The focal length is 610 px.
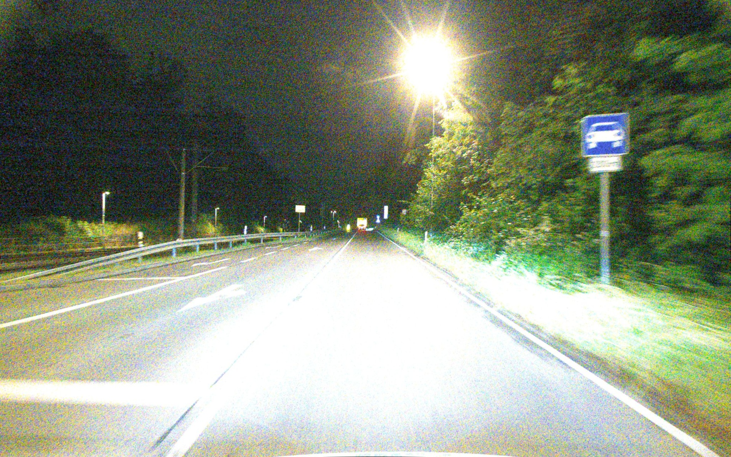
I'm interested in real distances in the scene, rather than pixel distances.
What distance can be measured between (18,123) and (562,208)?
51.3m

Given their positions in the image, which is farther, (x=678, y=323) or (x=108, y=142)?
(x=108, y=142)

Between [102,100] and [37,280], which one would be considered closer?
[37,280]

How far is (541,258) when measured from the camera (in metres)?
13.1

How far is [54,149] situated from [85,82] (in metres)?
6.82

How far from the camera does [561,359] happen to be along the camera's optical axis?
7054 millimetres

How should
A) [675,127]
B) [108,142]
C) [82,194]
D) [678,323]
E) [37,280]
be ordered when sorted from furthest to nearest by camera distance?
[108,142] → [82,194] → [37,280] → [675,127] → [678,323]

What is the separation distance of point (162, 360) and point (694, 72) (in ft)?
24.3

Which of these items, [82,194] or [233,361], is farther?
[82,194]

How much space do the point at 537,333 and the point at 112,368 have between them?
18.1 feet

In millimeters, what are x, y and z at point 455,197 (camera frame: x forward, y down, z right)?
(32155, -1364, 4369)

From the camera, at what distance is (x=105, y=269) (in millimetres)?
19754

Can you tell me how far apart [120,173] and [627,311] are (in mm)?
64184

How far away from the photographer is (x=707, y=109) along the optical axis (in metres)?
8.57

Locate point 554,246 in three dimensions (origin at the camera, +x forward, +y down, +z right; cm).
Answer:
(1307, 43, 389)

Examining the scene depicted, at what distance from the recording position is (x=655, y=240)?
34.8 feet

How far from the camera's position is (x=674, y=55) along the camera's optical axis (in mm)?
9451

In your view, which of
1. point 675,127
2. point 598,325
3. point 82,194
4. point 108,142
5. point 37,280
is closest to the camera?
point 598,325

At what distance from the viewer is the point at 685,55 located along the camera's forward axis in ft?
26.1

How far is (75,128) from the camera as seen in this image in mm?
59340

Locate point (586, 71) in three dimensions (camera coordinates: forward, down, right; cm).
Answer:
(1443, -342, 505)

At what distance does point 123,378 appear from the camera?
5.90 m

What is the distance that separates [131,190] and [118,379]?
6353 centimetres
